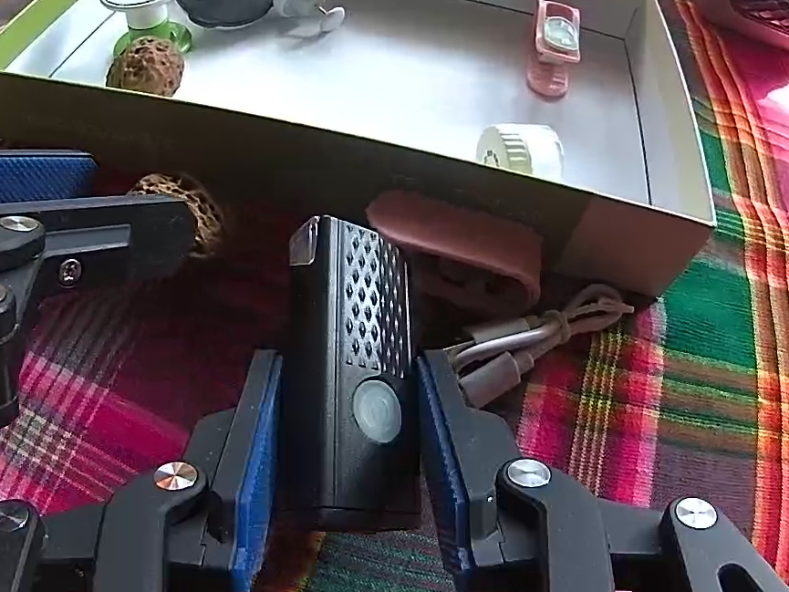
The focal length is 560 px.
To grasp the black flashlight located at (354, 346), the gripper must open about 1.1 in.
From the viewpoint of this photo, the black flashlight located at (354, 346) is 4.2 in away.
